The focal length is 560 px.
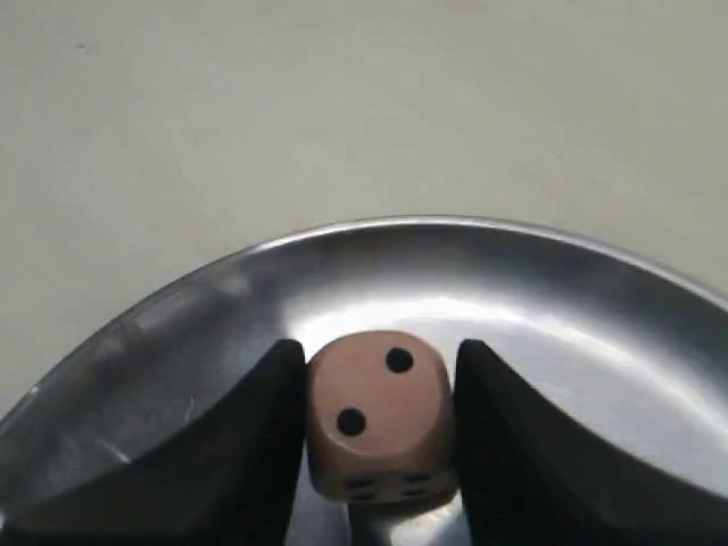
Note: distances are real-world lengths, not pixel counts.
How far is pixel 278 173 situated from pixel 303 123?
0.077 ft

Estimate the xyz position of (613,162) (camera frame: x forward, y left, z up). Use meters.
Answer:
(0.186, -0.083, 0.029)

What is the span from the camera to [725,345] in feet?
0.464

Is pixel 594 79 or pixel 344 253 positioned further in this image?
pixel 594 79

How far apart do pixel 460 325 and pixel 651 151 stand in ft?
0.296

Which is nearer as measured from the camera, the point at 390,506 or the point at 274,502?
the point at 274,502

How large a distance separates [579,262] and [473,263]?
0.028m

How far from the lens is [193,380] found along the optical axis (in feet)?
0.505

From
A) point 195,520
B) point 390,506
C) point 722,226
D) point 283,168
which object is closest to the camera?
point 195,520

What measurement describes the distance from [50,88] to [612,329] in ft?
0.764

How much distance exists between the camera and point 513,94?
0.206 metres

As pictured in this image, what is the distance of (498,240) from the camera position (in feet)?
0.512

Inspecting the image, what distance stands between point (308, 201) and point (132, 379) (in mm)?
79

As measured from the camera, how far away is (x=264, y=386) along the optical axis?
9.4 centimetres

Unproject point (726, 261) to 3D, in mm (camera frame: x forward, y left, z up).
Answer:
(164, -105, -3)

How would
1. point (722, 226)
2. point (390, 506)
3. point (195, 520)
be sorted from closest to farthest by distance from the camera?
point (195, 520)
point (390, 506)
point (722, 226)

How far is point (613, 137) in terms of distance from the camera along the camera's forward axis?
0.191m

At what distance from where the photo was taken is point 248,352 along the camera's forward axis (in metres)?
0.158

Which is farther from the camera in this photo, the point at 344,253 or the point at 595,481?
the point at 344,253

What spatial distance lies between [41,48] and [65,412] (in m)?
0.181

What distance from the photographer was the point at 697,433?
0.142 meters

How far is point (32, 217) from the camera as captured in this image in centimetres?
20.5

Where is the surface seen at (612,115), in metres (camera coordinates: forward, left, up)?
(0.195, -0.086, 0.047)
